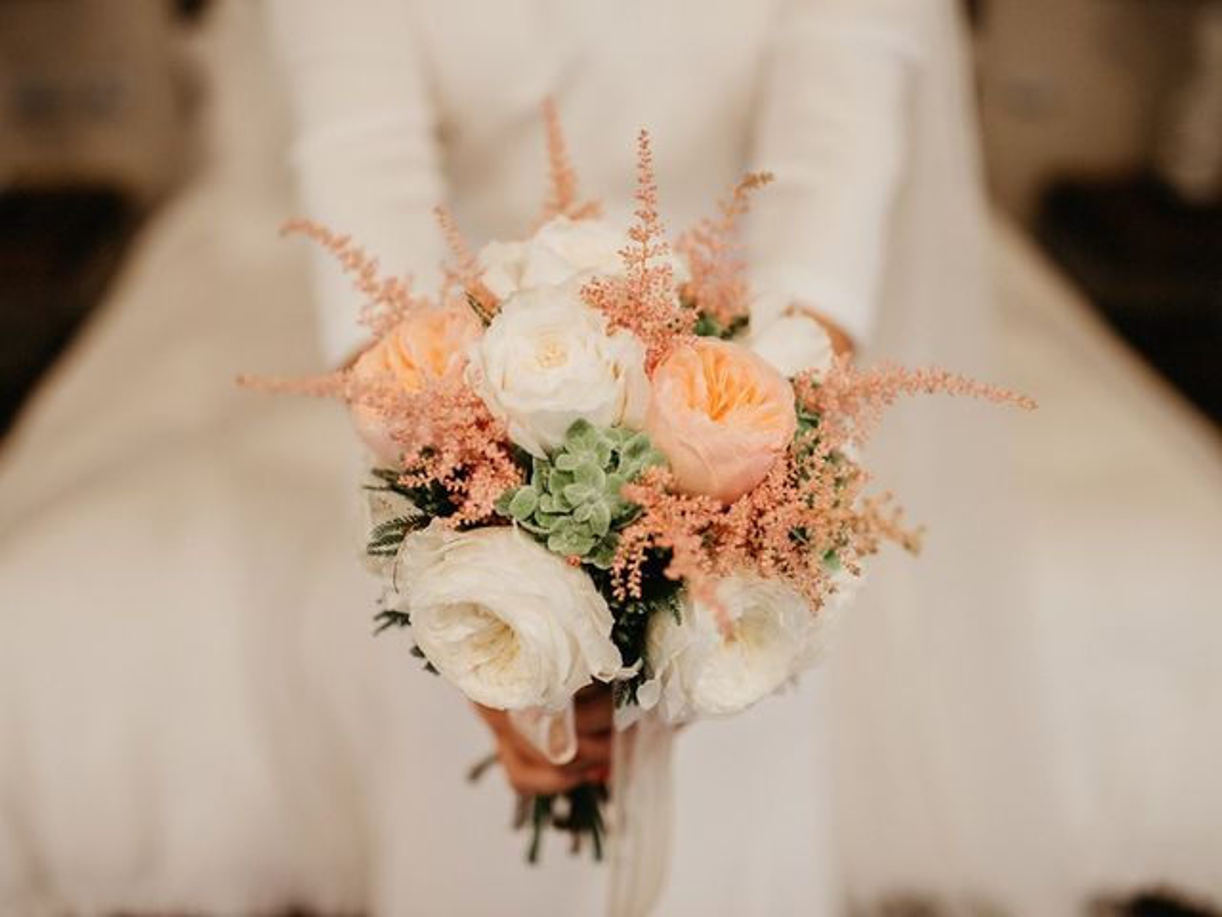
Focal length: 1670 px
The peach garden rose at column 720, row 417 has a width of 2.6 in.
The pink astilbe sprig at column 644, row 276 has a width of 1.5 in.
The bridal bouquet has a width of 10.7 in.
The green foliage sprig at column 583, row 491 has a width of 2.3 in.
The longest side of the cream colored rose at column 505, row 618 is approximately 3.9 in.
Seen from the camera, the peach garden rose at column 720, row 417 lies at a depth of 26.3 in.
